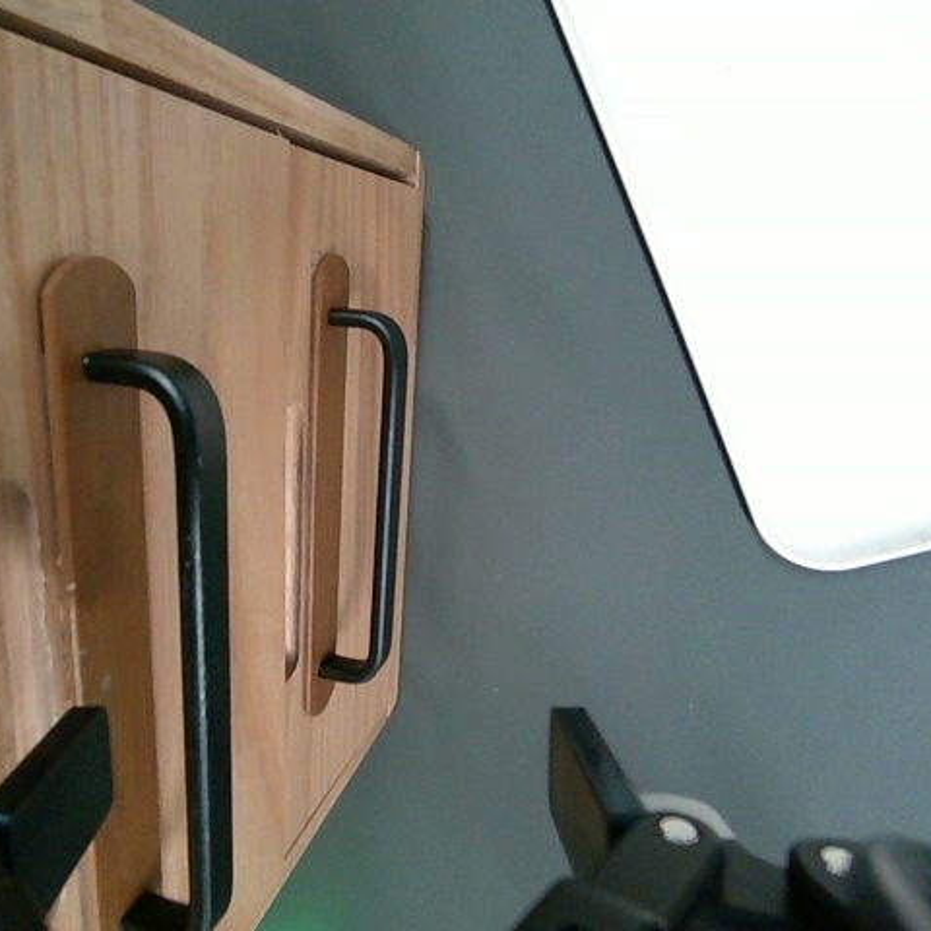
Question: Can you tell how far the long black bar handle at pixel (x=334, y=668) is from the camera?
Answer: Roughly 13.7 in.

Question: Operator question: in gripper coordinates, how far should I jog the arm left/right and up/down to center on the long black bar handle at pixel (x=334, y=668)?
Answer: Left by 0.3 in, down by 2.6 in.

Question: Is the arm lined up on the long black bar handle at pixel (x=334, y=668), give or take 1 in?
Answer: Nope.

